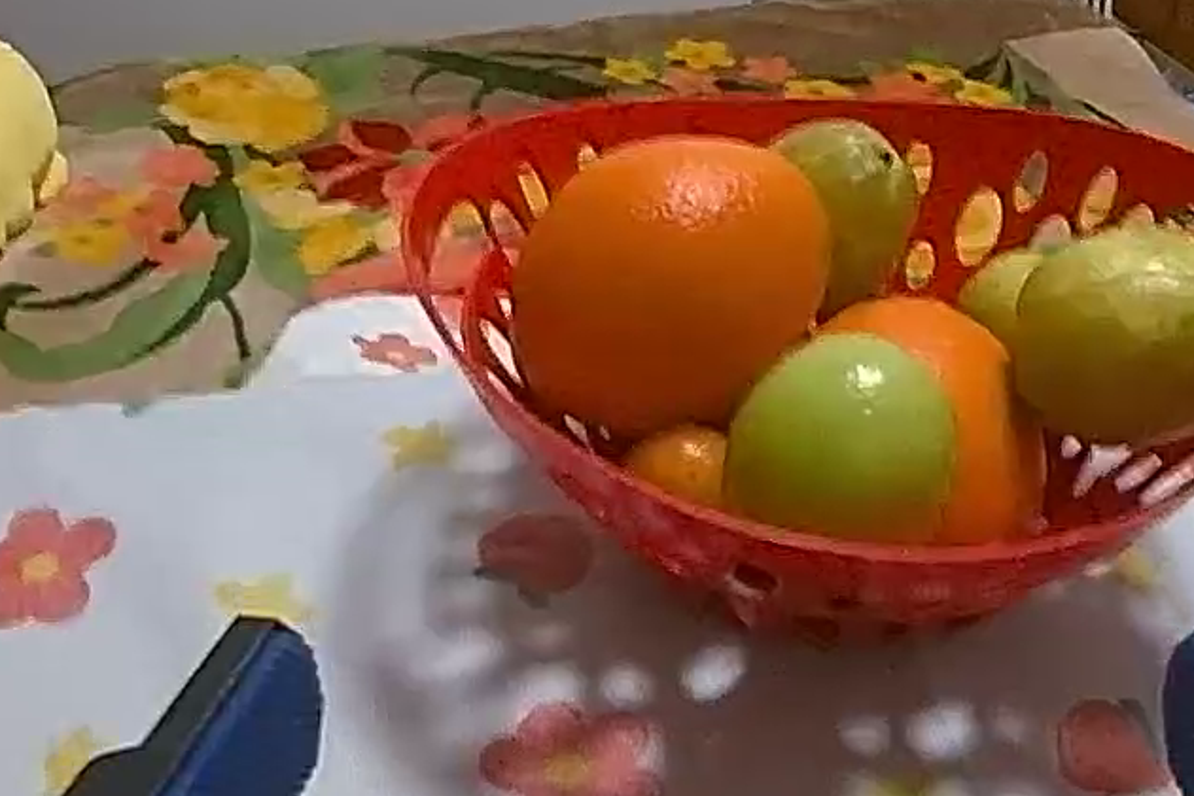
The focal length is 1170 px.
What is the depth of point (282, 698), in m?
0.104
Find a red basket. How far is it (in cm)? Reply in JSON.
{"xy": [1001, 171], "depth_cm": 40.0}
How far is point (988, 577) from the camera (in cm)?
22.9
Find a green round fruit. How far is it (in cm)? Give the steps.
Position in the image: (844, 433)
Endpoints: (734, 415), (956, 456)
Size in pixels = sqrt((956 - 734)^2 + (456 - 415)^2) = 226 px
Actual size ≈ 4.8 cm
Distance from the camera = focal length * actual size / size in pixels = 1170 * 4.8 / 226 = 24.8 cm
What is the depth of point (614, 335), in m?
0.290
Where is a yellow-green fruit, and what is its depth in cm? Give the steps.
Position in the image: (1138, 324)
Endpoints: (1141, 225), (1141, 445)
Size in pixels = 445 - 225 = 220 px
Actual size ≈ 5.3 cm
Distance from the camera = focal length * actual size / size in pixels = 1170 * 5.3 / 220 = 28.2 cm
